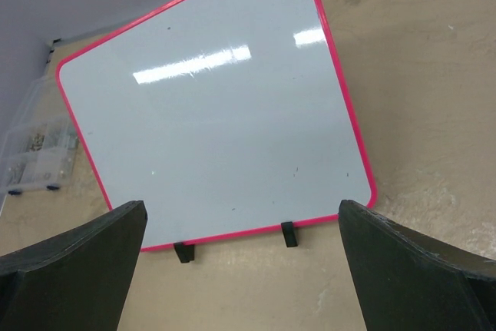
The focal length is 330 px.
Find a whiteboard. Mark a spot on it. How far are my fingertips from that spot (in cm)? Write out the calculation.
Where the fingertips would meet: pixel (239, 210), depth ≈ 14.8 cm
Whiteboard: pixel (205, 93), depth ≈ 37.3 cm
Forward = object depth - fingertip depth = 37.3 - 14.8 = 22.5 cm
Right of the fingertips ≈ -4.1 cm
Down from the fingertips ≈ -9.1 cm
Total distance = √(forward² + right² + down²) = √(22.5² + (-4.1)² + (-9.1)²) = 24.6 cm
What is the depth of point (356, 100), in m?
0.423
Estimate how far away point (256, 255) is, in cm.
41.6
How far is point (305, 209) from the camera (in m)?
0.368
